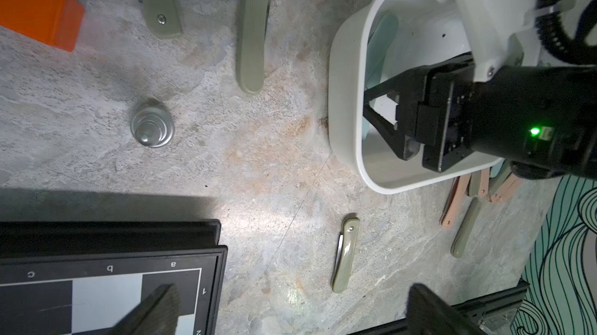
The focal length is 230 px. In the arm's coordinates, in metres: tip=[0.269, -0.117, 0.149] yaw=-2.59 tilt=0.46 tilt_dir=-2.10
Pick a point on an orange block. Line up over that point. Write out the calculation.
Orange block: pixel (23, 4)
Where the gripper would land: (230, 182)
Error right in the image ≈ -0.102 m
Error up in the image ≈ 0.117 m
Image right, in the arm's axes = (cos(yaw), sin(yaw)) = (cos(-2.59), sin(-2.59)) = (-0.852, -0.524)
Image up, in the arm's axes = (-sin(yaw), cos(yaw)) = (0.524, -0.852)
Move = error right × image right + error up × image up = -0.102 × (-0.852, -0.524) + 0.117 × (0.524, -0.852) = (0.148, -0.046) m
Target = tip + move = (0.269, -0.117) + (0.148, -0.046) = (0.417, -0.163) m
Distance to move = √(0.148² + (-0.046)²) = 0.155 m
Lined up before moving (within 0.02 m)? 0.155 ≥ 0.02, so no
